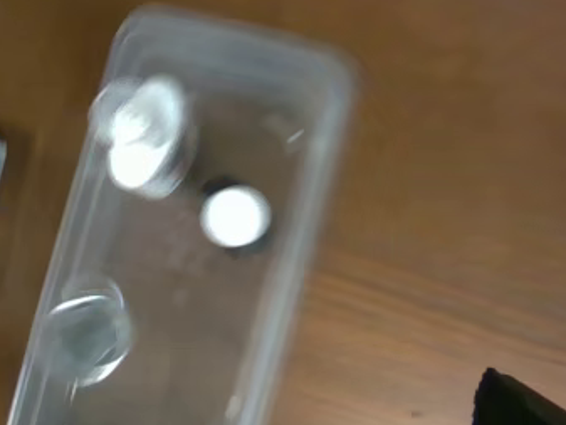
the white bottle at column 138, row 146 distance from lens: 283mm.
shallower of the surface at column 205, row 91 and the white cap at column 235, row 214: The white cap at column 235, row 214.
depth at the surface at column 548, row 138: 412mm.
